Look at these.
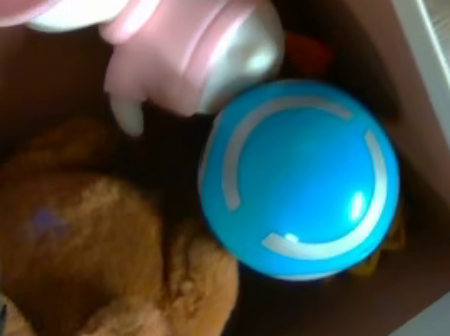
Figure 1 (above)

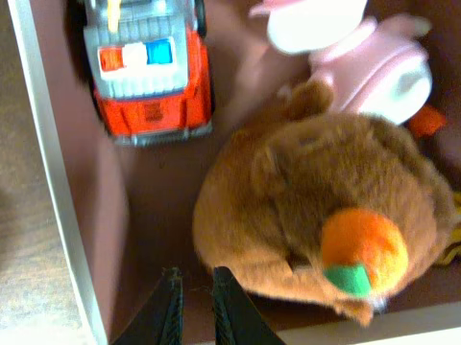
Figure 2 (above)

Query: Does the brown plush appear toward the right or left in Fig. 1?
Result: Left
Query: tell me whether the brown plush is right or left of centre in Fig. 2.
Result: Right
